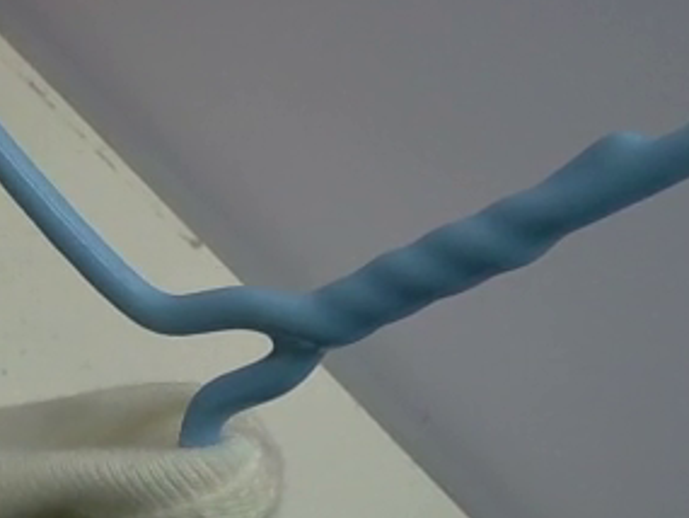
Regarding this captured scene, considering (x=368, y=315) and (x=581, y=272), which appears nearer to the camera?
(x=368, y=315)

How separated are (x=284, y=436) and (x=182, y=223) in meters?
0.176

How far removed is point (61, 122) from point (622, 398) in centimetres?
43.9

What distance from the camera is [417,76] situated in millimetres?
638

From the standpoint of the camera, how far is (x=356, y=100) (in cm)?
65.8

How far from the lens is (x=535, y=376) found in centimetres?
69.9

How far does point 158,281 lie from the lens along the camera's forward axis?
646 mm

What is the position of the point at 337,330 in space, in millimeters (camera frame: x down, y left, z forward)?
(8, 1, 101)

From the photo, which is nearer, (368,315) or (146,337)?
(368,315)

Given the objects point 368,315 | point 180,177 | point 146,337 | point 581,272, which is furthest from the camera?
point 180,177

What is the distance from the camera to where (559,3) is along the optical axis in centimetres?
59.1

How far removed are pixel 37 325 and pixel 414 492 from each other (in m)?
0.306

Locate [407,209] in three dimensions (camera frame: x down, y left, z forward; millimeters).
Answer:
(-33, -41, 678)

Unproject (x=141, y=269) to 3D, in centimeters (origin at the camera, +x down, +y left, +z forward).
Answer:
(0.7, 13.9, 64.1)

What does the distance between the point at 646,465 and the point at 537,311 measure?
0.139 m

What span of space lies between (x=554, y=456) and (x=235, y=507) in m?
0.654

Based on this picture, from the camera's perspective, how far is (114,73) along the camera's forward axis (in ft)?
2.344

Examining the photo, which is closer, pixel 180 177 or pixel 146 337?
pixel 146 337

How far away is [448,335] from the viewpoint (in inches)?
27.93

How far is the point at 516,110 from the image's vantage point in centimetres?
62.6

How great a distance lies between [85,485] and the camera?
4.03 inches

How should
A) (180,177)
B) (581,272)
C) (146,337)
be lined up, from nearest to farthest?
(146,337), (581,272), (180,177)

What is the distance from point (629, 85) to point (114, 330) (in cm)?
34.2
